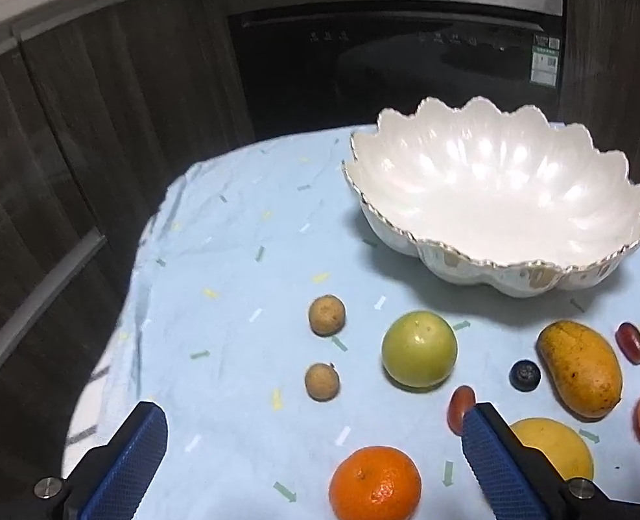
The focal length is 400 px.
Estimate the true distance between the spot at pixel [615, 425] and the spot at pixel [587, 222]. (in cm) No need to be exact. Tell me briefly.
The spot at pixel [615, 425] and the spot at pixel [587, 222] sit about 20cm from each other.
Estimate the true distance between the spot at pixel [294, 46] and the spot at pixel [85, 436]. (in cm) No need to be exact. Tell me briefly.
The spot at pixel [294, 46] and the spot at pixel [85, 436] sit about 67cm from each other.
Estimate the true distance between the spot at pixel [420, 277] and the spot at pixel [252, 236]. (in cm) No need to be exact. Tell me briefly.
The spot at pixel [420, 277] and the spot at pixel [252, 236] sit about 16cm from each other.
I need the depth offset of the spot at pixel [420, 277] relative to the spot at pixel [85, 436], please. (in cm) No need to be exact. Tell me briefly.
The extra depth of the spot at pixel [420, 277] over the spot at pixel [85, 436] is 8cm.
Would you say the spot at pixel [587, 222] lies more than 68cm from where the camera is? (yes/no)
No
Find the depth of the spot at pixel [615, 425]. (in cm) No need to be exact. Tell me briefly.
The depth of the spot at pixel [615, 425] is 19cm.
